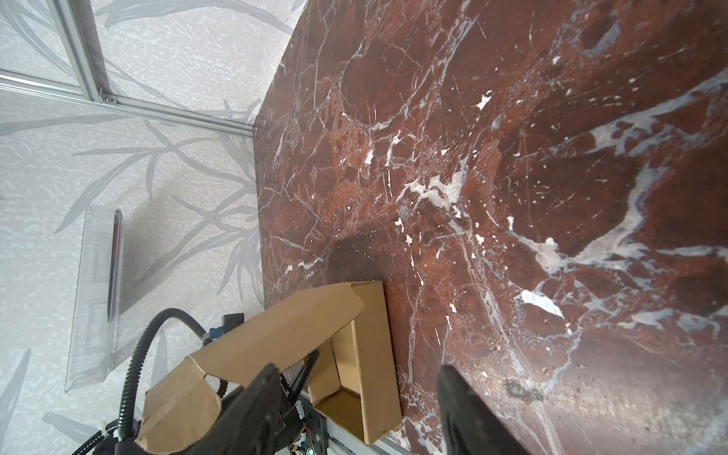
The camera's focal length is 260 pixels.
(1) quick depth q: does the cardboard at (347, 361) need to go farther from the cam or closer to the cam to get to the box at (276, 338)?
1: closer
2: farther
Solution: 1: closer
(2) To line the gripper up with the box at (276, 338) along the image's horizontal axis, should it move left or right?
1: right
2: left
Solution: 2: left
